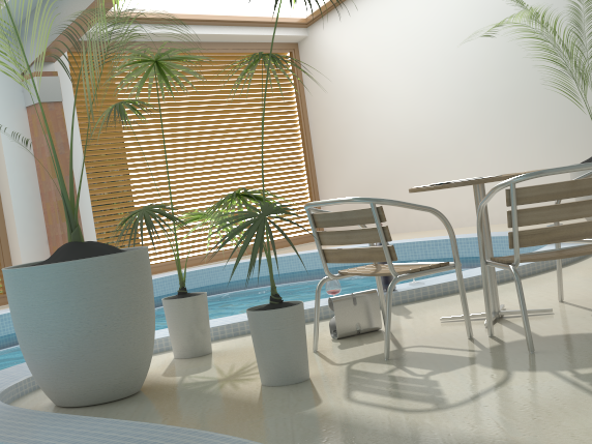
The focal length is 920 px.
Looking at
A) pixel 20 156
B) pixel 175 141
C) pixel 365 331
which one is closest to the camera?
pixel 365 331

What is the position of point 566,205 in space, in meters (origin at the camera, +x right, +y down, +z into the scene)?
(1.11, -0.06, 3.91)

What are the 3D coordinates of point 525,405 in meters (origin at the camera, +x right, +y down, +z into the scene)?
(0.74, 0.60, 3.02)

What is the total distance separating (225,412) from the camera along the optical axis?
346 centimetres

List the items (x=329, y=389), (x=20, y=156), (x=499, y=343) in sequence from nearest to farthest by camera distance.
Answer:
(x=329, y=389)
(x=499, y=343)
(x=20, y=156)

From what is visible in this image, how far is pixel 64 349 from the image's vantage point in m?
3.78

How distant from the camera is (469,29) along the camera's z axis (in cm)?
1208

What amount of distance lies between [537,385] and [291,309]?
40.8 inches

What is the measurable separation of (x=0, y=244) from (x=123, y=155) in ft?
7.50

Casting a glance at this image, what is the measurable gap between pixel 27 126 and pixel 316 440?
27.0 ft

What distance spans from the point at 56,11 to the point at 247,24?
378cm

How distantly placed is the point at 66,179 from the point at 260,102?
4180mm

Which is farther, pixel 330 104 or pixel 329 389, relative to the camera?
pixel 330 104

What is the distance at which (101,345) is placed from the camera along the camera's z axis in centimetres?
380

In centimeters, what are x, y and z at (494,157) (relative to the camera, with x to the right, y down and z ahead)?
(252, -81, 1205)

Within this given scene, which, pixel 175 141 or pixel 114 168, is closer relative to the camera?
pixel 114 168

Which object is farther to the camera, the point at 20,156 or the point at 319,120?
the point at 319,120

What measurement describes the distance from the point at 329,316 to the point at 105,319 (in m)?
2.10

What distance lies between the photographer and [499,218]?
12.1m

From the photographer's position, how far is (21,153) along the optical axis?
1022 cm

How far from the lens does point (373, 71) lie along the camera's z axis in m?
13.2

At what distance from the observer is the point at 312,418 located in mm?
3194

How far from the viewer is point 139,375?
3979mm
